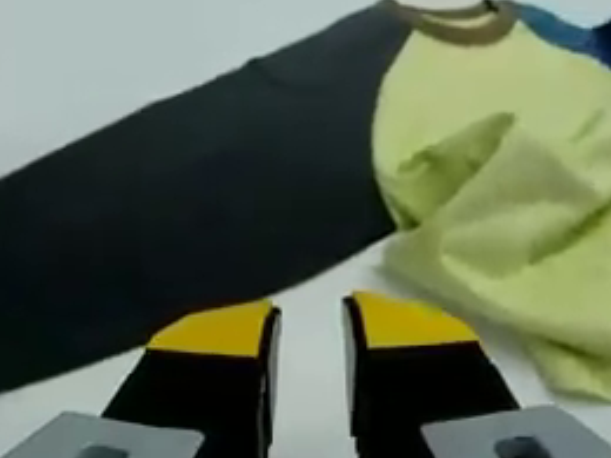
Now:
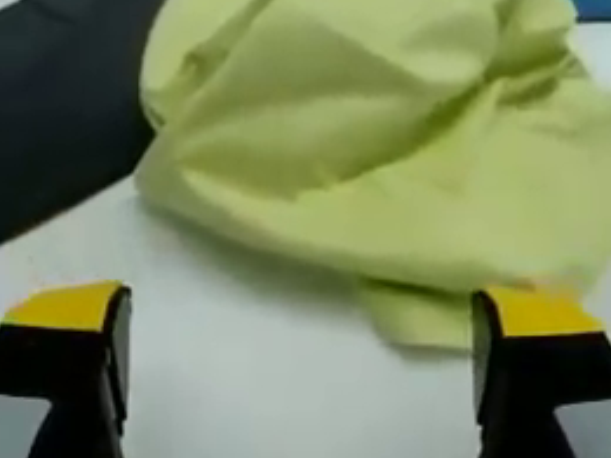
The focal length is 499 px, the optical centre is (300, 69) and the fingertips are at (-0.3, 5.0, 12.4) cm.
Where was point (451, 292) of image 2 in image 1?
[595, 354]
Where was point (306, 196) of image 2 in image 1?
[510, 274]
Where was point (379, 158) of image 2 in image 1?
[556, 246]
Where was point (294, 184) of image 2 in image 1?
[506, 266]
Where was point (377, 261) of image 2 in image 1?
[552, 327]
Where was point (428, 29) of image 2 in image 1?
[599, 144]
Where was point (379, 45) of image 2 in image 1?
[569, 160]
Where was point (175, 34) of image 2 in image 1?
[395, 121]
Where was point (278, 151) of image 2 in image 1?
[500, 241]
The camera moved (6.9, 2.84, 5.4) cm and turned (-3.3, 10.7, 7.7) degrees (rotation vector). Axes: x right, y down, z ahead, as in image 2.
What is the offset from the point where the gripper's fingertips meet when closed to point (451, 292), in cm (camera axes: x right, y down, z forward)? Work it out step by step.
Match in image 1: (595, 354)
Lens distortion: too large to triangulate
Depth ≈ 15.8 cm
Right of the camera ≈ 5.3 cm
Down from the camera ≈ 7.9 cm
Offset = (right, down, depth) - fingertips = (5.3, 7.9, 15.8) - (-0.3, 5.0, 12.4) = (5.6, 2.9, 3.4) cm
Would the fingertips close on that exact spot? no
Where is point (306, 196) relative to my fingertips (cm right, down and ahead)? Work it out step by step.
Match in image 1: (510, 274)
Lens distortion: too large to triangulate
Depth ≈ 17.9 cm
Right of the camera = (x - centre x) · depth / focal length = (306 - 300) · 17.9 / 499 = 0.2 cm
Down from the camera = (y - centre y) · depth / focal length = (196 - 69) · 17.9 / 499 = 4.6 cm
Offset = (right, down, depth) - fingertips = (0.2, 4.6, 17.9) - (-0.3, 5.0, 12.4) = (0.5, -0.4, 5.5) cm
Would the fingertips close on that exact spot? no
